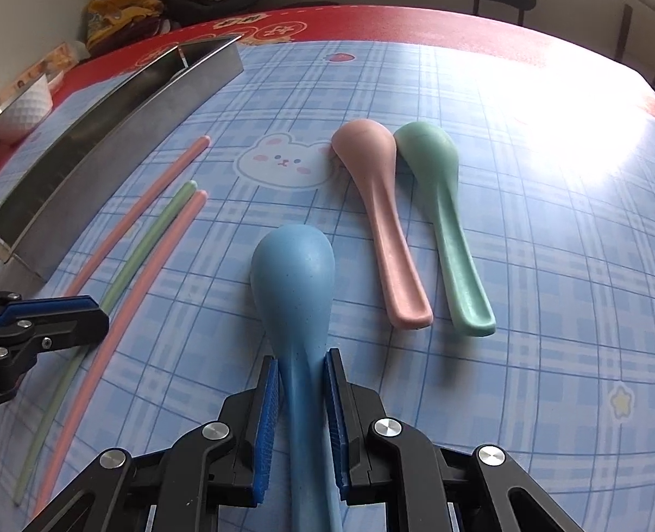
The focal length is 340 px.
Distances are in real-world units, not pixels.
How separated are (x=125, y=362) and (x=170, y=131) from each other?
0.634 ft

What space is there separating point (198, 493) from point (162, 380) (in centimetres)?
8.9

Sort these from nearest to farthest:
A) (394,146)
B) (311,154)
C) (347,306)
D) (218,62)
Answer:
1. (347,306)
2. (394,146)
3. (311,154)
4. (218,62)

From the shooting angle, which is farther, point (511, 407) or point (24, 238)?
point (24, 238)

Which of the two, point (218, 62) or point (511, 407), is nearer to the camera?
point (511, 407)

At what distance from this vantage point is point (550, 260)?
14.3 cm

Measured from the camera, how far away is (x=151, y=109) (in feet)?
0.690

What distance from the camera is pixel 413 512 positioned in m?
0.050

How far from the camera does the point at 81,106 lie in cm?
35.5

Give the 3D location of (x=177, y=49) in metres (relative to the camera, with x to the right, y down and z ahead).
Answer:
(-0.160, -0.247, 0.290)

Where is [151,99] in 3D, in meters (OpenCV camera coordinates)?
(-0.128, -0.128, 0.204)

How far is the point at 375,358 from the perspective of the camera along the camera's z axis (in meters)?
0.128

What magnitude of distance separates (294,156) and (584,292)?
18.3 centimetres

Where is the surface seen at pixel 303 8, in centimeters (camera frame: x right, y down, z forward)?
(-2.8, -43.7, 44.3)

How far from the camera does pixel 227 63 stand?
0.268m

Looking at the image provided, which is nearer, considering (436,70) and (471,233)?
(471,233)

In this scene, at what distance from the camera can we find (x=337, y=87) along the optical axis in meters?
0.250

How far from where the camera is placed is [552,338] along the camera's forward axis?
0.401 ft

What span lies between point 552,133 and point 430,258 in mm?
169

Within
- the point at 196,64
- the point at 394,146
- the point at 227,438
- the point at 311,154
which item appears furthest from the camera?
the point at 196,64

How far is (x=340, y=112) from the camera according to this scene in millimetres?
225

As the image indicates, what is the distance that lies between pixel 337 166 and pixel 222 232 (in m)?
0.076

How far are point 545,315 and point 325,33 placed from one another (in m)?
0.385
